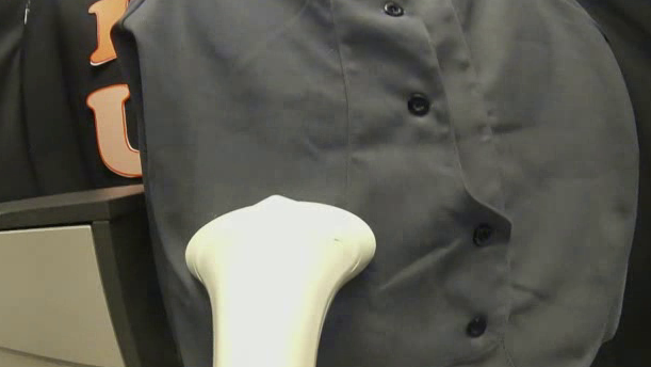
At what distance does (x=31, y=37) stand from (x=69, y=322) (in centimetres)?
132.3

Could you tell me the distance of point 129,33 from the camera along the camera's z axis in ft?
0.79

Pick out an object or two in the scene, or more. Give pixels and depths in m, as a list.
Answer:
- grey button-up shirt (377, 163): 0.253 m
- white garment steamer (271, 323): 0.113 m
- pale drawer cabinet (15, 313): 0.235 m

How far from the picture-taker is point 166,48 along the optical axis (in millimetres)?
244

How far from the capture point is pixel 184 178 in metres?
0.24

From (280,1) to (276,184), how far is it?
0.18 metres

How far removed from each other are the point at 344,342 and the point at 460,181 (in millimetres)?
162

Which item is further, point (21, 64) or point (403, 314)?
point (21, 64)

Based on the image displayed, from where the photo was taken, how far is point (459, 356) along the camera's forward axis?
0.798 ft

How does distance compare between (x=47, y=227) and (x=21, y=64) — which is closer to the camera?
(x=47, y=227)

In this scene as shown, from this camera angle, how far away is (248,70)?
10.09 inches

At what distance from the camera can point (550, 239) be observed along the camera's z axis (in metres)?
0.25

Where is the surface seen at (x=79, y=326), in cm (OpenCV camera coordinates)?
(-23.0, 14.7, 24.1)

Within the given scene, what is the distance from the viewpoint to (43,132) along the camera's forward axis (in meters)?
0.89

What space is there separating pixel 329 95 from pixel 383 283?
162 millimetres

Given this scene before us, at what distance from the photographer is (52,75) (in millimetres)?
878

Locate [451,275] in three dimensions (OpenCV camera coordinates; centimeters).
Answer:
(10.0, 7.6, 25.0)
